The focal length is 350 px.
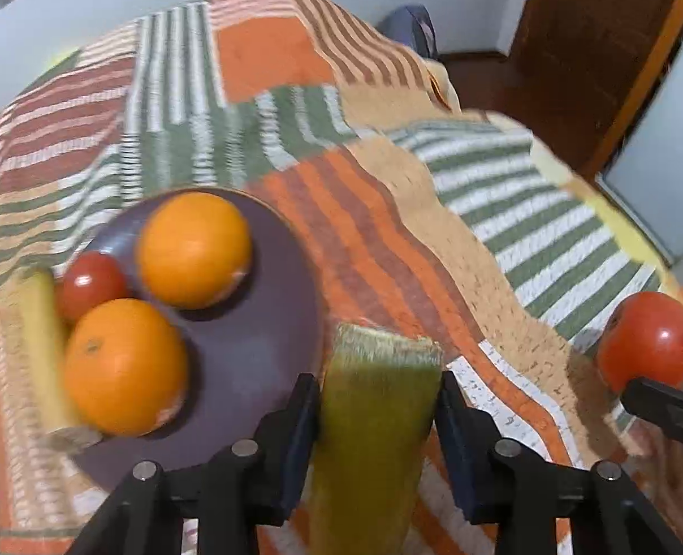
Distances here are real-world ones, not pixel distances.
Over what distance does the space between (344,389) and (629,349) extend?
112 millimetres

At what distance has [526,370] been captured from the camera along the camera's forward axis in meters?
0.155

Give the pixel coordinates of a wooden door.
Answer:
[604,25]

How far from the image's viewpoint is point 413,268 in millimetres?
190

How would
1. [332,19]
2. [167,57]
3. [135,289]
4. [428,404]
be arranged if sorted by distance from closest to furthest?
1. [428,404]
2. [135,289]
3. [167,57]
4. [332,19]

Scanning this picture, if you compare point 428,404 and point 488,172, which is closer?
point 428,404

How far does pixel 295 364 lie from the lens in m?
0.161

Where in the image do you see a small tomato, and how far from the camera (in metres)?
(92, 285), 0.155 metres

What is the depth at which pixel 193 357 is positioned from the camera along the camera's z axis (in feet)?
0.568

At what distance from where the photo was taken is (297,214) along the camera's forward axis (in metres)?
0.217

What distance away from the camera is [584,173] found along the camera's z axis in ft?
3.283

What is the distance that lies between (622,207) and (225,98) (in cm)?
128.9

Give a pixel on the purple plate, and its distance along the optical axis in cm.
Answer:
(270, 325), 17.8 cm

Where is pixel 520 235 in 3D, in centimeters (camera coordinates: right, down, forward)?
(11.8, -2.9, 20.9)

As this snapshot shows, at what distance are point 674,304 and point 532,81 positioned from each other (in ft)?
6.826

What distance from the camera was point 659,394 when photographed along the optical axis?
8.3 cm

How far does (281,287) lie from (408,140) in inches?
5.87

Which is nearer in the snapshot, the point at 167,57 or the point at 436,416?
the point at 436,416

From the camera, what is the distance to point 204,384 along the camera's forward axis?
166 mm

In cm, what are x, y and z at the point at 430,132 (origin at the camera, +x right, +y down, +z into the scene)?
(6.6, -11.3, 24.6)

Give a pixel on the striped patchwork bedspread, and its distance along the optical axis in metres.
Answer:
(491, 195), 0.228 metres
